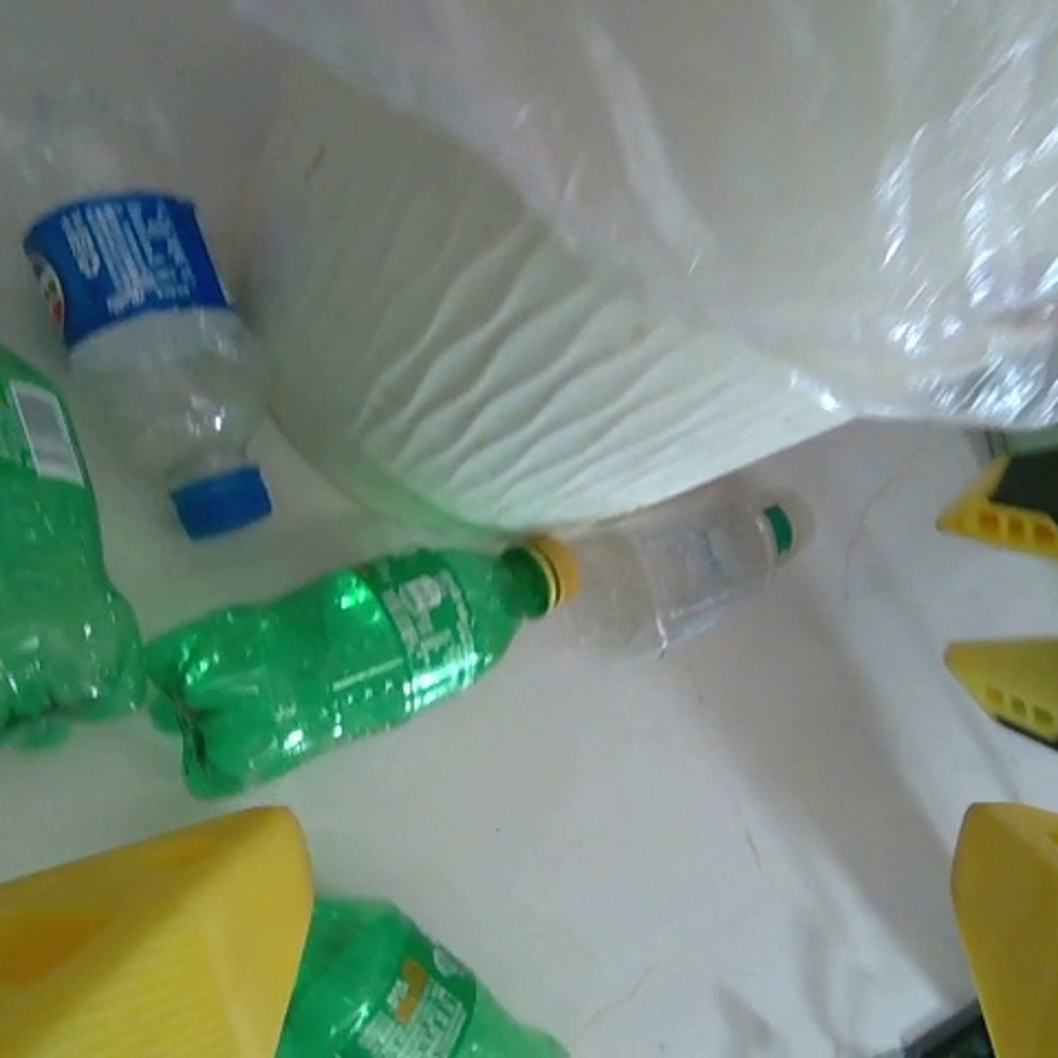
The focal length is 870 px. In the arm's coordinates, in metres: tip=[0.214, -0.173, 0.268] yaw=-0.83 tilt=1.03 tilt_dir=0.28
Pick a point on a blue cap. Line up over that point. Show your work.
Blue cap: at (214, 505)
Going straight down, the gripper lands at: (171, 900)
Gap right in the picture ≈ -0.017 m, ignoring height (the point only appears right of the landing spot because of the viewpoint)
Gap up in the picture ≈ 0.124 m
Picture right, in the arm's axes = (cos(yaw), sin(yaw)) = (cos(-0.83), sin(-0.83)) = (0.675, -0.738)
Picture up, in the arm's axes = (-sin(yaw), cos(yaw)) = (0.738, 0.675)
Move = gap right * picture right + gap up * picture up = -0.017 * (0.675, -0.738) + 0.124 * (0.738, 0.675) = (0.080, 0.096) m
Target = tip + move = (0.214, -0.173) + (0.080, 0.096) = (0.294, -0.077) m
Length of the move = sqrt(0.080^2 + 0.096^2) = 0.125 m
Already lined up (within 0.02 m)? 0.125 >= 0.02, so no
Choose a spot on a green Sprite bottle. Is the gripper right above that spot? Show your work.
Green Sprite bottle: at (382, 992)
Going straight down, the gripper lands at: (171, 900)
Gap right in the picture ≈ 0.051 m
Gap up in the picture ≈ -0.025 m
Picture right, in the arm's axes = (cos(yaw), sin(yaw)) = (cos(-0.83), sin(-0.83)) = (0.675, -0.738)
Picture up, in the arm's axes = (-sin(yaw), cos(yaw)) = (0.738, 0.675)
Move = gap right * picture right + gap up * picture up = 0.051 * (0.675, -0.738) + (-0.025) * (0.738, 0.675) = (0.016, -0.055) m
Target = tip + move = (0.214, -0.173) + (0.016, -0.055) = (0.230, -0.228) m
Length of the move = sqrt(0.016^2 + (-0.055)^2) = 0.057 m
Lined up (within 0.02 m)? 0.057 >= 0.02, so no
